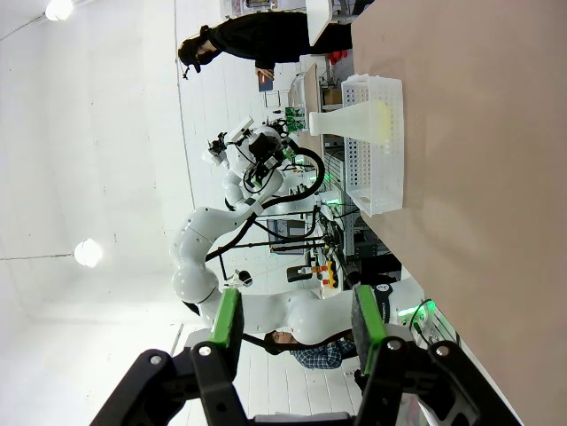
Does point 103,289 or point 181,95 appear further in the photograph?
point 103,289

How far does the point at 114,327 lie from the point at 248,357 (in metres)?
1.88

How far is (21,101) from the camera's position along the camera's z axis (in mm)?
3179

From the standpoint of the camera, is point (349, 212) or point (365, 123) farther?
point (349, 212)

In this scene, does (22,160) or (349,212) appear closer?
(349,212)

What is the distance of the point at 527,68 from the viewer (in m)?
0.24

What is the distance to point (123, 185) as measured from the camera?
4024mm

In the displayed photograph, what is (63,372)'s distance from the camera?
9.406 ft

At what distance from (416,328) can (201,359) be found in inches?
34.31

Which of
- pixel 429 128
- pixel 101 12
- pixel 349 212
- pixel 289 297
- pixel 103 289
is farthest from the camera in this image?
pixel 103 289

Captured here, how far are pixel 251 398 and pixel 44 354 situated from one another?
279.1 cm

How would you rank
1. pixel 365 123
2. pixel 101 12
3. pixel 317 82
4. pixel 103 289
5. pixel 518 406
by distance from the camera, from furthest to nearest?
1. pixel 103 289
2. pixel 101 12
3. pixel 317 82
4. pixel 365 123
5. pixel 518 406

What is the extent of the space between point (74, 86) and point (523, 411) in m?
4.93

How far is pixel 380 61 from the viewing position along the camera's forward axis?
0.65 m

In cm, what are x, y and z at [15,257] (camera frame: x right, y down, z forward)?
(-392.8, 58.0, 344.0)

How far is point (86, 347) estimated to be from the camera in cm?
328.8

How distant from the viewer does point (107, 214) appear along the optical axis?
4.14 metres

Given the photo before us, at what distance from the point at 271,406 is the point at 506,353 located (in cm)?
299.9

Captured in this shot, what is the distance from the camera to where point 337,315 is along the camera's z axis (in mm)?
805

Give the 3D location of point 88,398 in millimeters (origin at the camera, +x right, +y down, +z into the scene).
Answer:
(-2152, 1969, 2618)

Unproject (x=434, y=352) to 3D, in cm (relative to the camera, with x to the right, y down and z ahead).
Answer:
(5.1, 4.6, 9.5)

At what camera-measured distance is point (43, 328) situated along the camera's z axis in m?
3.44

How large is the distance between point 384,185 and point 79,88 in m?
4.47
